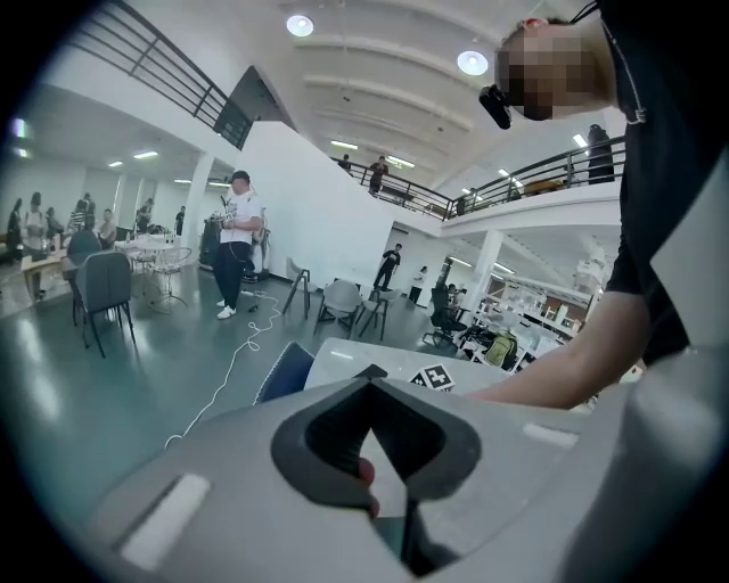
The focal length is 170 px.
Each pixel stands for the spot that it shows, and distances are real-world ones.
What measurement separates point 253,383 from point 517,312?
3097 millimetres

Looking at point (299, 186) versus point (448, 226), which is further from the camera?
point (448, 226)

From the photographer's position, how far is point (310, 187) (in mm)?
3127

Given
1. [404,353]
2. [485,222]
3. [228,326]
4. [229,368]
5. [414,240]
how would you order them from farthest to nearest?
[414,240], [485,222], [228,326], [229,368], [404,353]

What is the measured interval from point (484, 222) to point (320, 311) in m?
3.47

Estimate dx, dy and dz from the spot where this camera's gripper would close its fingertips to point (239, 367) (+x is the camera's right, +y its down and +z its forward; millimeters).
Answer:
(-1067, 558, 1077)

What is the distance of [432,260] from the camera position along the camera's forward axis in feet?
19.43

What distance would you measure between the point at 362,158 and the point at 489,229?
264.32 inches

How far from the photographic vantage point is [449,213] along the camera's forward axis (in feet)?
15.90

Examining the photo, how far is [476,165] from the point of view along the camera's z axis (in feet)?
15.83

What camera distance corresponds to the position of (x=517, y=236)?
290.5 cm

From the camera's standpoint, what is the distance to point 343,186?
10.460ft

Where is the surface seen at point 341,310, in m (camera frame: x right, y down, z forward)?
(-0.305, 0.193, 2.049)

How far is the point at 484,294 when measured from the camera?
281.7 centimetres

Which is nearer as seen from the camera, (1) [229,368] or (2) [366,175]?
(1) [229,368]

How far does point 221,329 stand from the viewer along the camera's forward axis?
58.42 inches

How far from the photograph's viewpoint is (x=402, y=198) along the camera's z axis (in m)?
4.96

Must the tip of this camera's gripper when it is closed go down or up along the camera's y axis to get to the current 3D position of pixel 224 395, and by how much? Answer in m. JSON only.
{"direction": "down", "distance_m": 0.664}

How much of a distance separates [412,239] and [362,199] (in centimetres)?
293.6

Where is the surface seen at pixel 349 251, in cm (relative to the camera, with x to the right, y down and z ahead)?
(-36.3, -91.0, 353.1)

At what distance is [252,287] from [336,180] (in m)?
2.67

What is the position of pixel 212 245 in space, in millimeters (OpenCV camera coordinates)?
(-3097, -989, 2712)

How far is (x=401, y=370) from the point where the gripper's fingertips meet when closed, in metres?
0.64

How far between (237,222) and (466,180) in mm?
8064

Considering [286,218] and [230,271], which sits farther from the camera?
[286,218]

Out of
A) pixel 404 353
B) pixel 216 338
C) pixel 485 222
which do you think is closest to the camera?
pixel 404 353

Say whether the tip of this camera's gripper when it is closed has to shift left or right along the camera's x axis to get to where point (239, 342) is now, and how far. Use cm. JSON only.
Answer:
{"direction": "left", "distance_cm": 125.8}
